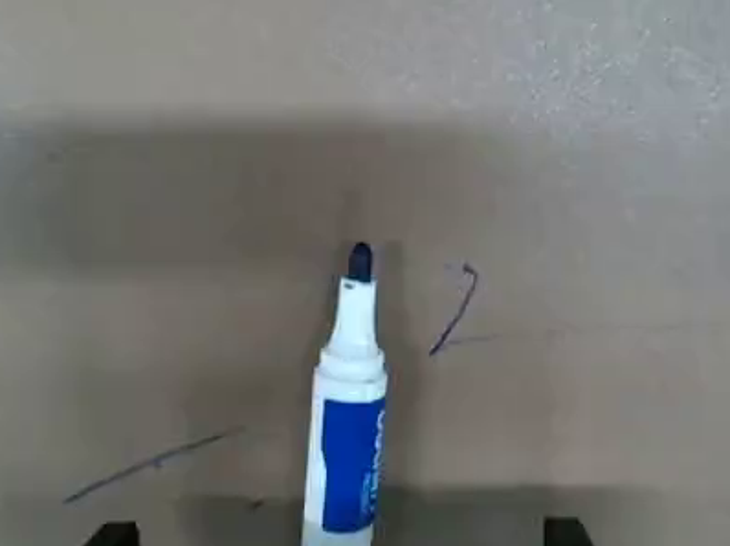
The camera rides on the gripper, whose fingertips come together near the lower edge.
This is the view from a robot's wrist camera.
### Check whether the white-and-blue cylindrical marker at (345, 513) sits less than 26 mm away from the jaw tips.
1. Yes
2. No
1

